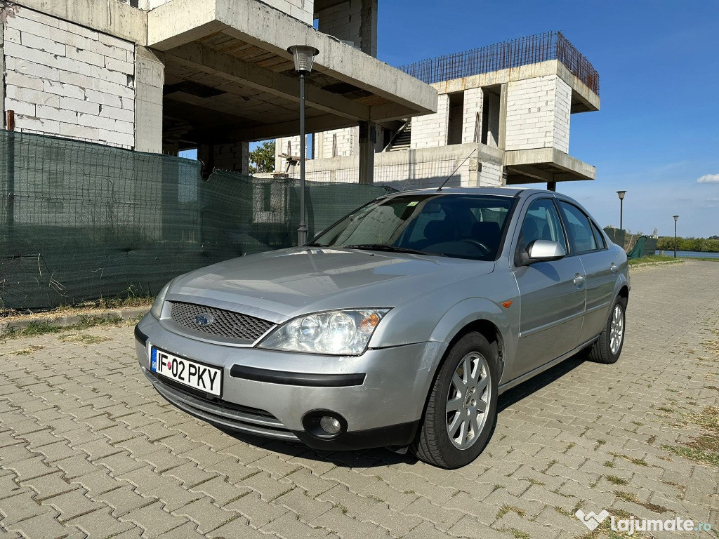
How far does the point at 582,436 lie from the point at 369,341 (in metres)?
1.86

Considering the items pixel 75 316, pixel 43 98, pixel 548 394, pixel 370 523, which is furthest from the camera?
pixel 43 98

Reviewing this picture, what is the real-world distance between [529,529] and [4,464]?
2.62 m

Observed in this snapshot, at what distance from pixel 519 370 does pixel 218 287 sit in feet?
6.44

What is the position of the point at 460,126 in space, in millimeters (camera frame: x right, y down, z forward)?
(5468, -7700, 28875)

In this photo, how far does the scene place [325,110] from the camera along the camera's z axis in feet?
45.4

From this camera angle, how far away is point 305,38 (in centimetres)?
990

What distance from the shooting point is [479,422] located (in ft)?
10.0

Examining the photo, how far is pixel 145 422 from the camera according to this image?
3389 mm

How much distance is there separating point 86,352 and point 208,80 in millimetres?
9018

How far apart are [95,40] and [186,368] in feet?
25.2

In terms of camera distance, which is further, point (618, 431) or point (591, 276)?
point (591, 276)

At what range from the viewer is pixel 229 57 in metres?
10.8

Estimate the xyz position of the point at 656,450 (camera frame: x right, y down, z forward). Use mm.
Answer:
(1808, 1104, 3258)

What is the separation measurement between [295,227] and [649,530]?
7.80 m

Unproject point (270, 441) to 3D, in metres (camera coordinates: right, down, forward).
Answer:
(-0.52, 1.01, 3.15)

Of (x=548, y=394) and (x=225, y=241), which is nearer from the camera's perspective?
(x=548, y=394)

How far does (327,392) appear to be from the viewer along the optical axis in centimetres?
236

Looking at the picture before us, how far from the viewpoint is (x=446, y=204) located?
3.97 meters

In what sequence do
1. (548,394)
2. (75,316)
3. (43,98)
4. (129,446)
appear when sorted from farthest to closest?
(43,98) → (75,316) → (548,394) → (129,446)

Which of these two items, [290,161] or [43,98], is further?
[290,161]

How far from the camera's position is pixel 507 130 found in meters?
23.0

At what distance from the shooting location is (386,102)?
14117 mm
